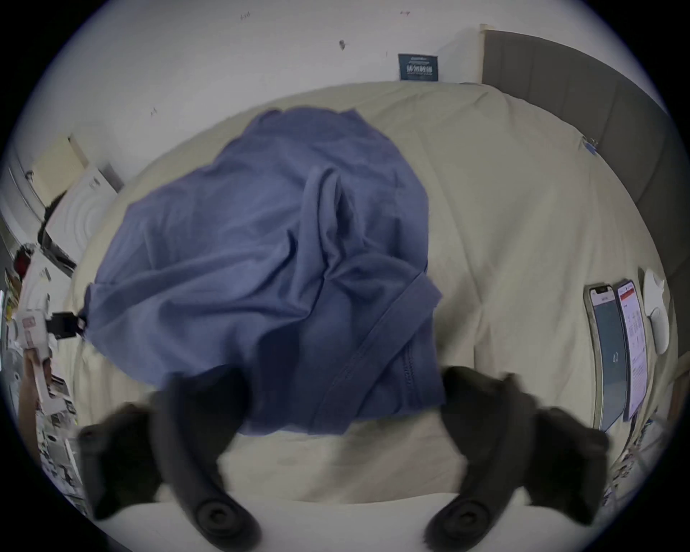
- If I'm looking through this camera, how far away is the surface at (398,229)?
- 20.1 cm
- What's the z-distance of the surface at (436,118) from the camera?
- 25.5 cm
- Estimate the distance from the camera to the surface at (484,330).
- 11.5 cm
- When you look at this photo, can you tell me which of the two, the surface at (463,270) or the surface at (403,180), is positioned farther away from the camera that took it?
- The surface at (403,180)
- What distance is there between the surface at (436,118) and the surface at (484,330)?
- 34.1 cm
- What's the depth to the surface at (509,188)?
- 16.5 cm
